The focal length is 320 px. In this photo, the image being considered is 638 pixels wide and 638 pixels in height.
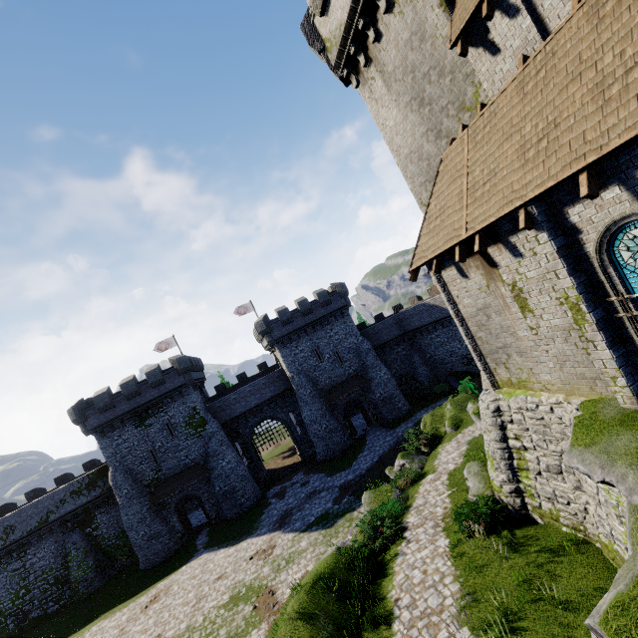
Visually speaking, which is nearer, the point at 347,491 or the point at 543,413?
the point at 543,413

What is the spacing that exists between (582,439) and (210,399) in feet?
127

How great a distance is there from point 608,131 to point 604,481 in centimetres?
701

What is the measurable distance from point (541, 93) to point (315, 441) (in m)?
34.3

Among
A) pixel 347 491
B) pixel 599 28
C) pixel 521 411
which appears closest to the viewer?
pixel 599 28

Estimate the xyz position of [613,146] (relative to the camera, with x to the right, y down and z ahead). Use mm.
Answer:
(5331, -3130, 5773)

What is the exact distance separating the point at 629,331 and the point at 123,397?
37.2 m

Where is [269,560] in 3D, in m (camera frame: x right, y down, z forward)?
(-3.35, 16.40, 21.64)

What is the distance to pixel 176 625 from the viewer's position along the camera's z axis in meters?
19.8

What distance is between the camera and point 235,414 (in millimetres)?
37094

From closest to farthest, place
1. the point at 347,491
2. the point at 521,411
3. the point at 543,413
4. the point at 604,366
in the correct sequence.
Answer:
the point at 604,366
the point at 543,413
the point at 521,411
the point at 347,491

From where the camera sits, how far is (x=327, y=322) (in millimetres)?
38062

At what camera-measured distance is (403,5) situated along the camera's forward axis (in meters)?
12.2

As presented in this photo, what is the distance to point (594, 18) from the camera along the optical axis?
6.51m

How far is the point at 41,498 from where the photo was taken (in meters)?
31.9

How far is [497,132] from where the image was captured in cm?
898

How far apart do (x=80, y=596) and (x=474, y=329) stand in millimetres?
42404

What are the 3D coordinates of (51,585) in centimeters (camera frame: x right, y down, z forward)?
(-2640, 2631, 3147)

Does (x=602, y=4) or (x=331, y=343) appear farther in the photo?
(x=331, y=343)

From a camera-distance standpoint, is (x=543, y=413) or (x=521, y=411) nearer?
(x=543, y=413)

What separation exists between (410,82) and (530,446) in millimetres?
14982

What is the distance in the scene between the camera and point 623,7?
596cm

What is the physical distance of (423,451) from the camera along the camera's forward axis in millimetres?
22828
